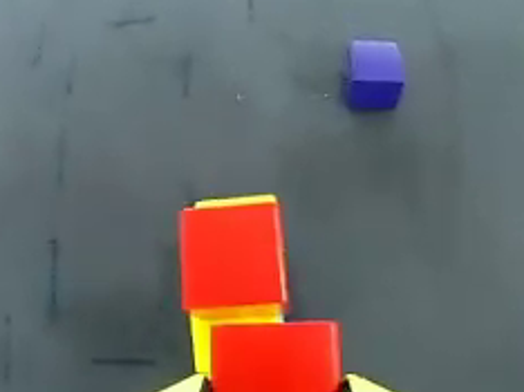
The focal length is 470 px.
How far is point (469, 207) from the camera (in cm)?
26.3
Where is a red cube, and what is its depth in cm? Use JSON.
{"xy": [276, 370], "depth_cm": 10.2}
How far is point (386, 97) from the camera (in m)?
0.275
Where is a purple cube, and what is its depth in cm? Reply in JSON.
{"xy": [375, 79], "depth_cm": 26.0}
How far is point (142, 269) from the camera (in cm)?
25.4
